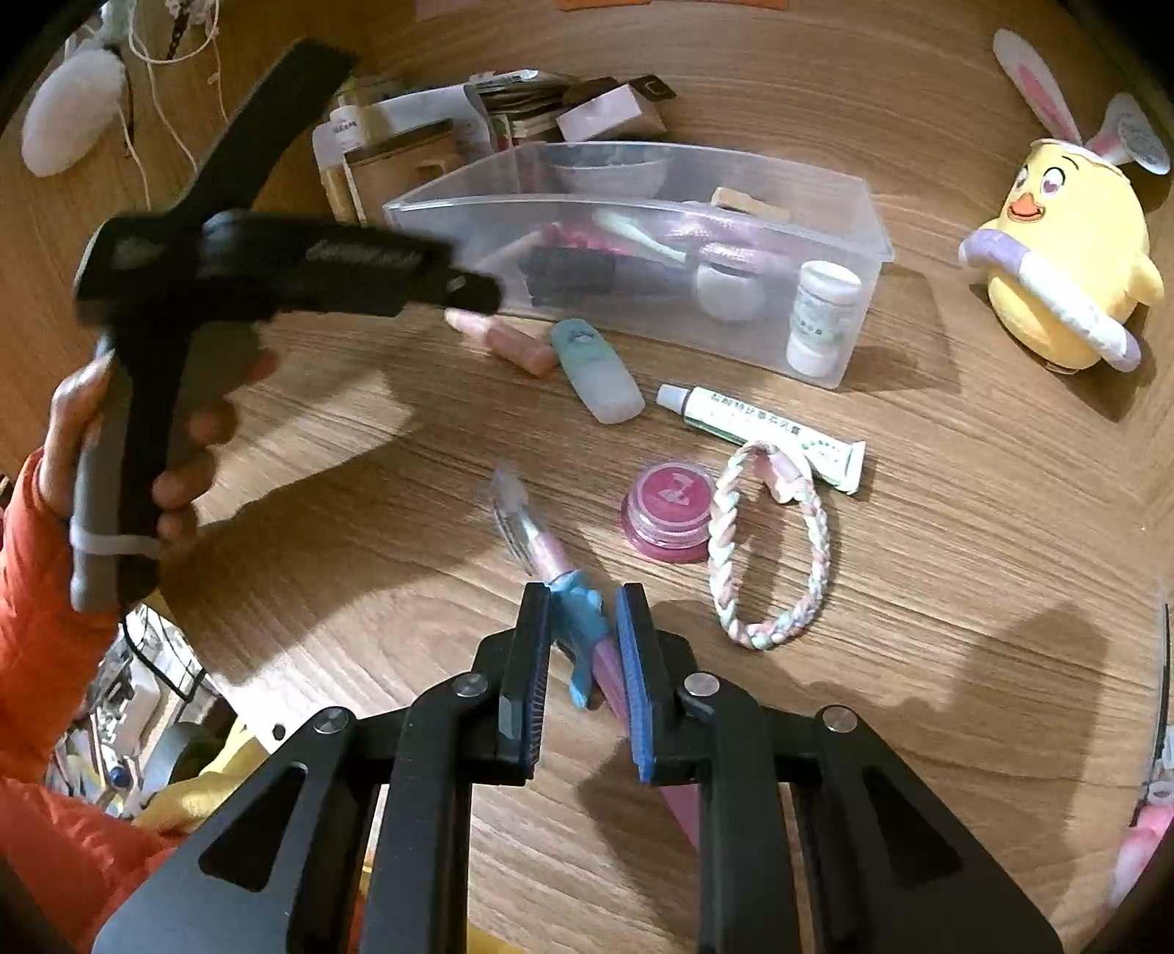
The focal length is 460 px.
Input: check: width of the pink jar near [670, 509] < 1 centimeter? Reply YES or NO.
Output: NO
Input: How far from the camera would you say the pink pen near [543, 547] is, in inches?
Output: 5.4 inches
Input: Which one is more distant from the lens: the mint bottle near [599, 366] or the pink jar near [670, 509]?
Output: The mint bottle
